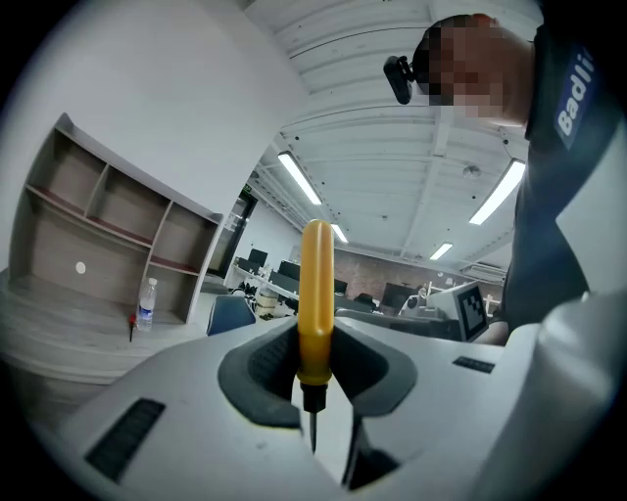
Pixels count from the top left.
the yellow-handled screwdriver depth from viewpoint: 0.09m
